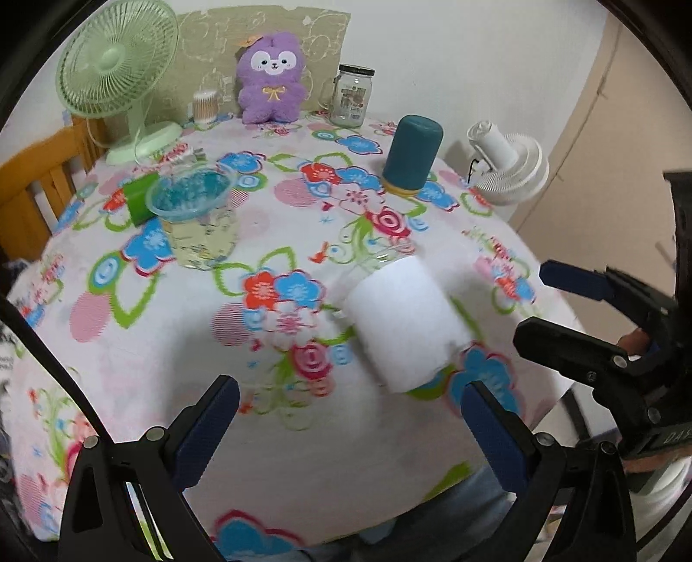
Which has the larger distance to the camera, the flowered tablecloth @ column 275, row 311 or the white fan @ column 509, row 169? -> The more distant is the white fan.
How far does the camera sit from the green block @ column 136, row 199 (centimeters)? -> I'd say 20.9 cm.
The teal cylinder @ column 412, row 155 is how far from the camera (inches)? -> 11.9 in.
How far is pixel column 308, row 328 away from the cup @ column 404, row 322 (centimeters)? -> Estimated: 8.1 cm.
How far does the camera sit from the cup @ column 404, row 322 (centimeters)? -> 14.5 cm or so.
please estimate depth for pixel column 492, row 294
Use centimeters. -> It's about 26.1 cm away.
